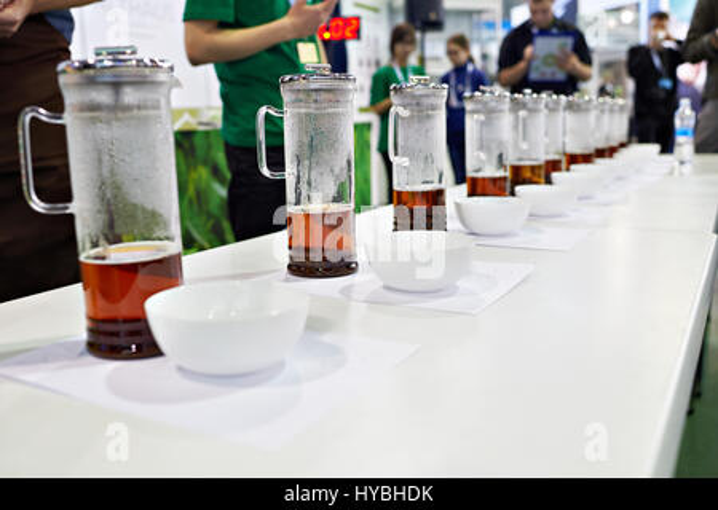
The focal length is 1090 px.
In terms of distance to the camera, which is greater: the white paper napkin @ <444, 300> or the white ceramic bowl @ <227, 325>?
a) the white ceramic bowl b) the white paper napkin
b
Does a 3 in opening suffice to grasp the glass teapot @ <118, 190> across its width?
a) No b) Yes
a
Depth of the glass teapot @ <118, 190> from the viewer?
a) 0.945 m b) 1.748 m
a
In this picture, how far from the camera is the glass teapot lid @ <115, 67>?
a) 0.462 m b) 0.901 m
b
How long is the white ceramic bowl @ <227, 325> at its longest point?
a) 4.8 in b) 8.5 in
a
